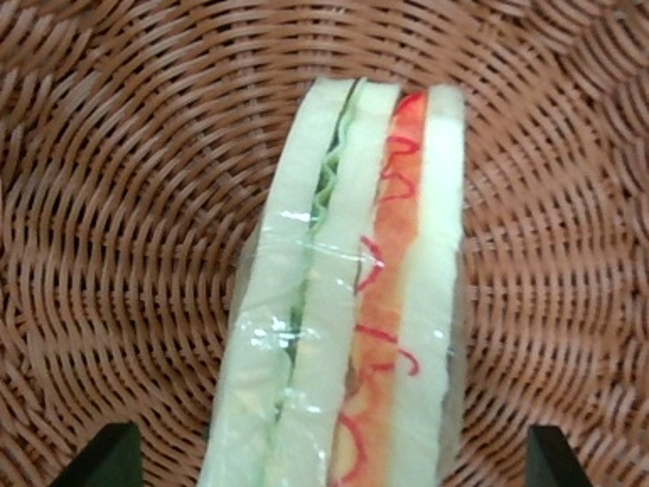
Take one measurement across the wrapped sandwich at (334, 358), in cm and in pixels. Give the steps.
Actual size ≈ 5.3 cm
Edges: (230, 338), (458, 382)
Size in pixels = √((458 − 230)² + (382 − 338)²) = 232 px
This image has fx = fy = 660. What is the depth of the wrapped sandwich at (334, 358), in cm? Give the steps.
Depth = focal length × actual size / size in pixels = 660 × 5.3 / 232 = 15.1 cm
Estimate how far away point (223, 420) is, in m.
0.14
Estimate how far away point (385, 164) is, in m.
0.17
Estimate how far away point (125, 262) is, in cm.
22.4
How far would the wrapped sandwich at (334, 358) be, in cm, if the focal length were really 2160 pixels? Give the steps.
Depth = focal length × actual size / size in pixels = 2160 × 5.3 / 232 = 49.3 cm
